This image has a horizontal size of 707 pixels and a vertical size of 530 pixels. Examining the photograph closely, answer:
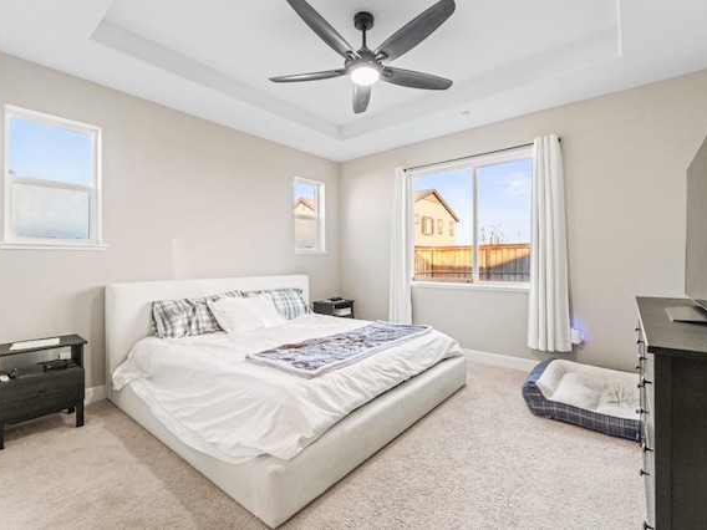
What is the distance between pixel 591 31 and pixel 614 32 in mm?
154

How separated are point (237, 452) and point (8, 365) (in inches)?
86.8

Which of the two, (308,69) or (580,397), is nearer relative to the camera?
(580,397)

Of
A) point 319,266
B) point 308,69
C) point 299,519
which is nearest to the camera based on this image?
point 299,519

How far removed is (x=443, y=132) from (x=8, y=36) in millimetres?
3848

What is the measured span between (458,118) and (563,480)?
336 cm

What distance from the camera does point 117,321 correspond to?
3043 mm

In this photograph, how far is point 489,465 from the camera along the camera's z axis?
2106mm

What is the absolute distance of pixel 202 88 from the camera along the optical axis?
3217 millimetres

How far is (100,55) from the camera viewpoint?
8.92 ft

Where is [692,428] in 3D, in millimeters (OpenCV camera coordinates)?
(941, 454, 966)

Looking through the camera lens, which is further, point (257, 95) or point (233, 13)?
point (257, 95)

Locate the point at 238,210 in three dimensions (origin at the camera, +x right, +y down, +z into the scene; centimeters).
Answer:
(-133, -63, 422)

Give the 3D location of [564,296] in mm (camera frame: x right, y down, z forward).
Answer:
(2055, 308, 3427)

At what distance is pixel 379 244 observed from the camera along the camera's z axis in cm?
504

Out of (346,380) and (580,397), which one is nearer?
(346,380)

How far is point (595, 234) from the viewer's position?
334 cm

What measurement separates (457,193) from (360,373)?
118 inches

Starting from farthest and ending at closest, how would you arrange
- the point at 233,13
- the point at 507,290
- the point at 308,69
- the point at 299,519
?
the point at 507,290
the point at 308,69
the point at 233,13
the point at 299,519

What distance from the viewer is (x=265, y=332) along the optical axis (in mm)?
3267

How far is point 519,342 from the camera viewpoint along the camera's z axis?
151 inches

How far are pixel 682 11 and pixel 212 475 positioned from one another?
12.7ft

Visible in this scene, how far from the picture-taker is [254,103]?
3.58 m
